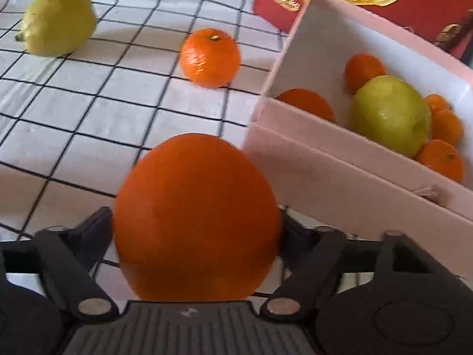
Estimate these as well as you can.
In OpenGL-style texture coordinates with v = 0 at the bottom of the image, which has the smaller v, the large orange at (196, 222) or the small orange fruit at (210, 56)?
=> the large orange
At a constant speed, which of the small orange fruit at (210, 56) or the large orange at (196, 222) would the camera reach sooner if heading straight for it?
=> the large orange
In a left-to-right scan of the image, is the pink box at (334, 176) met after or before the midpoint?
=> after
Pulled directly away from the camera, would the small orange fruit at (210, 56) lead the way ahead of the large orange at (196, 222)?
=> yes
